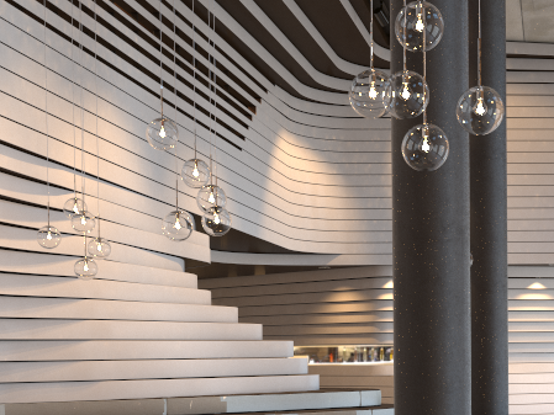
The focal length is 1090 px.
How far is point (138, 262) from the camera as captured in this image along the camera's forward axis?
10693 millimetres

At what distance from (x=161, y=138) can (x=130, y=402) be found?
4.44 m

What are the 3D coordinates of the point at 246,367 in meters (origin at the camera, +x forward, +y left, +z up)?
(10.78, 0.31, -1.59)

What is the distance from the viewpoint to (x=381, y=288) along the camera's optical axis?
1795cm

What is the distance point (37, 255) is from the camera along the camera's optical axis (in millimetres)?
9266

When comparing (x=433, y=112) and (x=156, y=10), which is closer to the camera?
(x=433, y=112)

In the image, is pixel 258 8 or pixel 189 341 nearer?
pixel 189 341

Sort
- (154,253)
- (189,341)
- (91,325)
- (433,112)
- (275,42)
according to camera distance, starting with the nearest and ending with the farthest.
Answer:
(433,112)
(91,325)
(189,341)
(154,253)
(275,42)

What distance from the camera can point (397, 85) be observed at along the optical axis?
3.88m

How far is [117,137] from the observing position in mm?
10442

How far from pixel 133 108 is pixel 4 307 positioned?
2.65m

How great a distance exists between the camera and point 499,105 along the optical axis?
384cm

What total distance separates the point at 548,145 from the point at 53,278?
34.0 ft

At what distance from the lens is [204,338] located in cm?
1070

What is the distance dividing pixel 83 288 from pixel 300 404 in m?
2.46

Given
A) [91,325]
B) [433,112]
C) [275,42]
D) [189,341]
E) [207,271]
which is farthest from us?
[207,271]

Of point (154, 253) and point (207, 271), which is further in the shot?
point (207, 271)

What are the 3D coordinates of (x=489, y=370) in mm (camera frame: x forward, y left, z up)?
(9240, -1834, -1394)

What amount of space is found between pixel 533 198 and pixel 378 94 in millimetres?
14070

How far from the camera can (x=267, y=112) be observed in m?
15.9

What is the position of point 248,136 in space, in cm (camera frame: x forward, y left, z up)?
(1477, 36, 92)

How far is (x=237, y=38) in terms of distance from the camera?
46.4ft

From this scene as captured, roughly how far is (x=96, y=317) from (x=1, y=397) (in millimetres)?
1074
